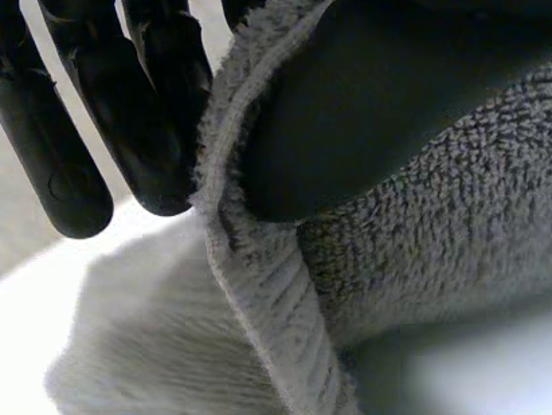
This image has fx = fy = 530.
### Give me the range from the camera to the spot at 22,241.
(A) 308 mm (B) 1203 mm (C) 609 mm (D) 2377 mm
(C) 609 mm

### From where this photo was taken, how far away is the spot at 38,274?
(A) 2250 mm (B) 544 mm (C) 1106 mm (D) 4578 mm
(B) 544 mm

### I need to know which is nearer the camera, the spot at 39,285 or the spot at 34,233.
(A) the spot at 34,233 (B) the spot at 39,285
(B) the spot at 39,285

### What's the distance from my viewpoint to the spot at 6,258?
(A) 606 mm (B) 1312 mm
(A) 606 mm

### Calculate the distance from the spot at 34,233 to the spot at 6,258.
(A) 28 mm (B) 46 mm
(B) 46 mm

### How far does the spot at 75,257 lie from the point of view of this shot?
(A) 533 mm (B) 2520 mm (C) 1159 mm (D) 5479 mm
(A) 533 mm

